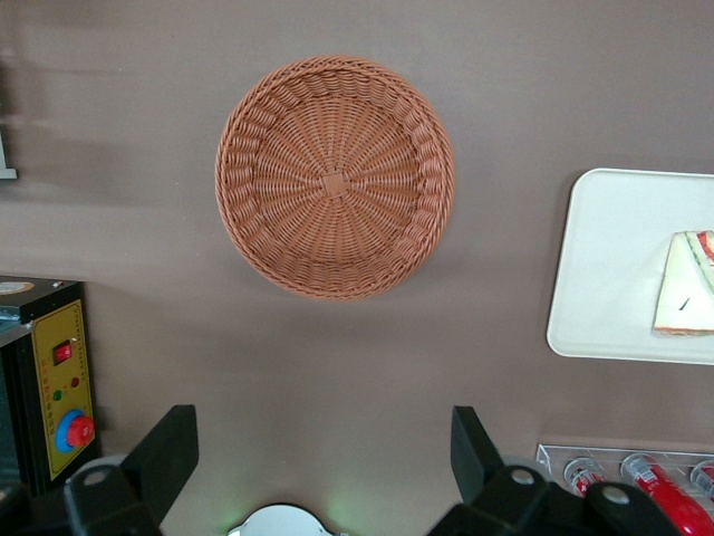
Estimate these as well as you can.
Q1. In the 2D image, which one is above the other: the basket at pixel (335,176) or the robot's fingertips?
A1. the basket at pixel (335,176)

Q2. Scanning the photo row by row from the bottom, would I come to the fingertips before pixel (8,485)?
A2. no

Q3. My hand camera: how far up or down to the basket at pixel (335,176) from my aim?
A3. 110 millimetres up

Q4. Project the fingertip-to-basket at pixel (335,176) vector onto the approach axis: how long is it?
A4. roughly 427 millimetres

